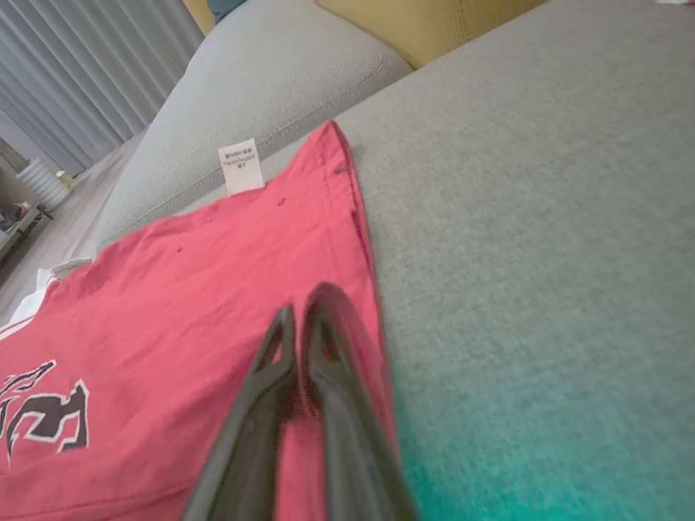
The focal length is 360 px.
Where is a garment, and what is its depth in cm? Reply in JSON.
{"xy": [67, 429], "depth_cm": 17.0}
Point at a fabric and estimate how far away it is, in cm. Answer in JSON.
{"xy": [286, 66], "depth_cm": 55.6}
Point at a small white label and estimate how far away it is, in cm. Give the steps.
Location: (237, 154)
Edges: (236, 144), (247, 190)
Size in pixels = √((247 − 236)² + (190 − 144)²) = 47 px
True size ≈ 3.1 cm
Distance from the camera = focal length × true size / size in pixels = 360 × 3.1 / 47 = 23.7 cm
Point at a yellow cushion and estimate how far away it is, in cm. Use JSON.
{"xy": [424, 27], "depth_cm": 41.3}
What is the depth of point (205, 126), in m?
0.551
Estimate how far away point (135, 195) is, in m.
0.552
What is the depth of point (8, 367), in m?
0.268
